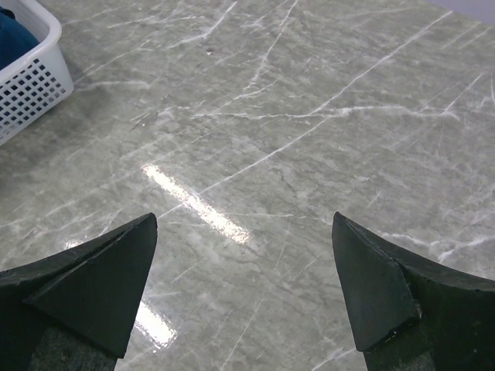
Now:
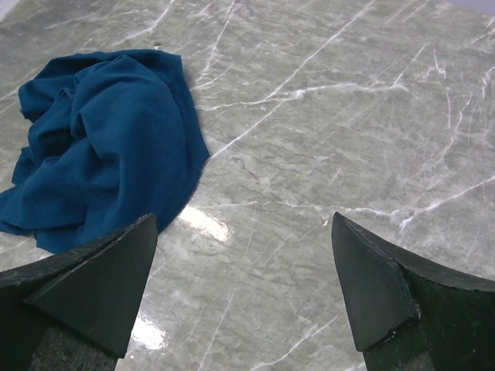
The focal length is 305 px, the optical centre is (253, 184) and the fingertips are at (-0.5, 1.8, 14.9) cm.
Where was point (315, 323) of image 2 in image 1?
[340, 346]
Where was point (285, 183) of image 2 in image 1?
[323, 200]
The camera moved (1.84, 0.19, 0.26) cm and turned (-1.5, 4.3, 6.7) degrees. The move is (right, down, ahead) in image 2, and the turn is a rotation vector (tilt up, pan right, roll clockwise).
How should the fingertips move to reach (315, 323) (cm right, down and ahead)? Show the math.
Match in image 1: (340, 346)
Lens distortion: small
Without the rotation = (340, 346) rotated by (1.5, -4.3, -6.7) degrees = (332, 323)
Parallax in x = 332 - 315 = 17 px
Pixels from centre = 332 - 253 = 79 px
Depth = (focal length * move right - pixels from centre * move ahead) / parallax = (305 * 1.84 - 79 * 0.26) / 17 = (561.2 - 20.54) / 17 = 540.66 / 17 = 31.8 cm
Right of the camera: about 6.5 cm
Down from the camera: about 14.7 cm
Offset = (right, down, depth) - fingertips = (6.5, 14.7, 31.8) - (-0.5, 1.8, 14.9) = (7.0, 12.9, 16.9) cm
Between the fingers? no
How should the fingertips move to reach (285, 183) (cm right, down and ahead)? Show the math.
Match in image 1: (323, 200)
Lens distortion: small
Without the rotation = (323, 200) rotated by (1.5, -4.3, -6.7) degrees = (300, 185)
Parallax in x = 300 - 285 = 15 px
Pixels from centre = 300 - 253 = 47 px
Depth = (focal length * move right - pixels from centre * move ahead) / parallax = (305 * 1.84 - 47 * 0.26) / 15 = (561.2 - 12.22) / 15 = 548.98 / 15 = 36.6 cm
Right of the camera = (x - centre x) * depth / focal length = (285 - 253) * 36.6 / 305 = 3.8 cm
Down from the camera = (y - centre y) * depth / focal length = (183 - 184) * 36.6 / 305 = -0.1 cm
Offset = (right, down, depth) - fingertips = (3.8, -0.1, 36.6) - (-0.5, 1.8, 14.9) = (4.3, -1.9, 21.7) cm
Between the fingers? no
